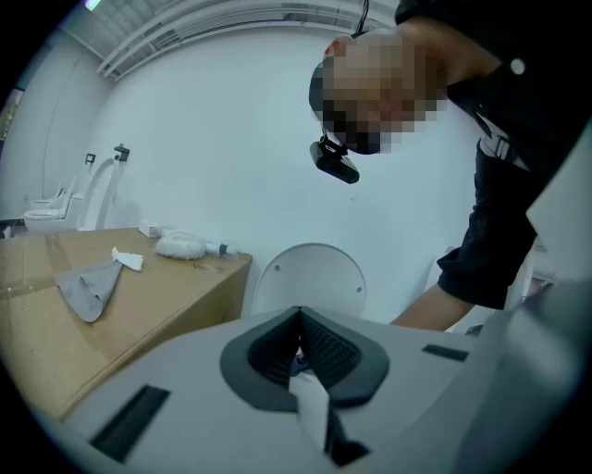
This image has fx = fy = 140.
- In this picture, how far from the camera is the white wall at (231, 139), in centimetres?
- I'd estimate 57.1 centimetres.
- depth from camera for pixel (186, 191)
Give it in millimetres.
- It's roughly 592 millimetres from the lens.
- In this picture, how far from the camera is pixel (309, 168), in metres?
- I'd estimate 0.582 metres.
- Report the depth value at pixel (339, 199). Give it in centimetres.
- Around 59.3 centimetres.
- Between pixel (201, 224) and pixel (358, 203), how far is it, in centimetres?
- 74.9 centimetres or so.
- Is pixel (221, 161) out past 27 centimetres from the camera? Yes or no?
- yes
